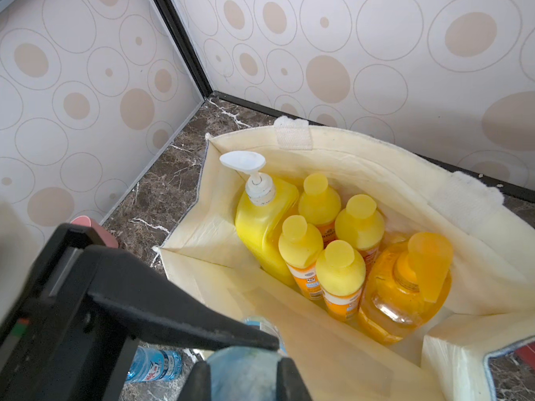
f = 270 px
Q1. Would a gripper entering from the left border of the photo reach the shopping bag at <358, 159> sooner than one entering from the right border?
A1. No

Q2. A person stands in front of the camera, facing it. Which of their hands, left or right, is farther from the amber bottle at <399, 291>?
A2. Right

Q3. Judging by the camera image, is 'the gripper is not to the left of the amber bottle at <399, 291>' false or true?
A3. False

